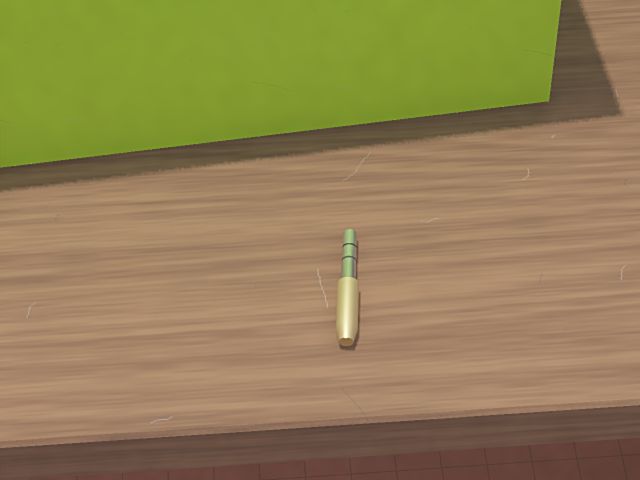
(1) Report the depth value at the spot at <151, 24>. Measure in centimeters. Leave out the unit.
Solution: 83.4
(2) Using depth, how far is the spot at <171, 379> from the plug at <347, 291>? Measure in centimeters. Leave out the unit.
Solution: 8.5
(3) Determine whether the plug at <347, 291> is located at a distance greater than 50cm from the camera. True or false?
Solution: true
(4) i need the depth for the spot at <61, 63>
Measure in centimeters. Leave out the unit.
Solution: 84.2
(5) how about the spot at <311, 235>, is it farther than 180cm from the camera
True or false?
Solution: false
